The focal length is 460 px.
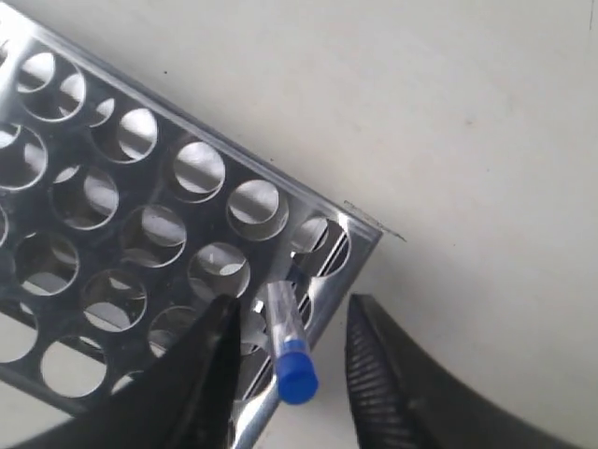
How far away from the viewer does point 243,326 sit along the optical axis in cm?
16.7

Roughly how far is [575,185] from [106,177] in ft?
0.831

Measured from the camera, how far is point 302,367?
0.455ft

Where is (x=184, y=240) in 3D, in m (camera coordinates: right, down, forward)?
(-0.040, 0.012, 0.162)

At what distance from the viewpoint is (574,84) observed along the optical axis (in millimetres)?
266

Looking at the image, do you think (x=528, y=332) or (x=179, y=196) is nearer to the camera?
(x=179, y=196)

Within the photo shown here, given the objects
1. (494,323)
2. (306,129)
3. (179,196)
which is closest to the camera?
(179,196)

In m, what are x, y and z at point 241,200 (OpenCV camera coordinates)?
(-0.030, -0.003, 0.248)

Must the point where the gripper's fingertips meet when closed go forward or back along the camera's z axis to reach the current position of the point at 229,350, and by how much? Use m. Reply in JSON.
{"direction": "back", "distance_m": 0.021}

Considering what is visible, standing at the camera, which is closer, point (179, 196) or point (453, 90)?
point (179, 196)

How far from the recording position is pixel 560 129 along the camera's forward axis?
10.52 inches

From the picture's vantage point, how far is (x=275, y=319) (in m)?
0.163

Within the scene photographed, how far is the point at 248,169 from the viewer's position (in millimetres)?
161

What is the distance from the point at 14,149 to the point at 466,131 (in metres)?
0.219

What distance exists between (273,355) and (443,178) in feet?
0.517

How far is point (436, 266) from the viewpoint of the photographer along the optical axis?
26.6 cm

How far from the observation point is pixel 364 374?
9.8 centimetres

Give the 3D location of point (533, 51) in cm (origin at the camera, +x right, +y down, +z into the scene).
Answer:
(13.3, -8.6, 26.1)

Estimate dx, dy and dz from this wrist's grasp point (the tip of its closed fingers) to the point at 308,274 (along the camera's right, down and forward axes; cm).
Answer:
(0.5, -0.7, 4.9)

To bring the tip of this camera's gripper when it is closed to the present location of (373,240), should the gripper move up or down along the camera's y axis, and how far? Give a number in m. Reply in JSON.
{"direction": "up", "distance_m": 0.019}

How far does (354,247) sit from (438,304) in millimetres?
125

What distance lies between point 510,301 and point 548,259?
3.3 centimetres

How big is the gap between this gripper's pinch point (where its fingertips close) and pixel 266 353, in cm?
5.5

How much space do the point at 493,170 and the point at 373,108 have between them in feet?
0.258

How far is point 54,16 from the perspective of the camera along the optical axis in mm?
233

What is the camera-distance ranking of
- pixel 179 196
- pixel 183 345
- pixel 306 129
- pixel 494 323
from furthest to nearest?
pixel 494 323 → pixel 306 129 → pixel 179 196 → pixel 183 345

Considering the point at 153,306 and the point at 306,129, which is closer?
the point at 153,306
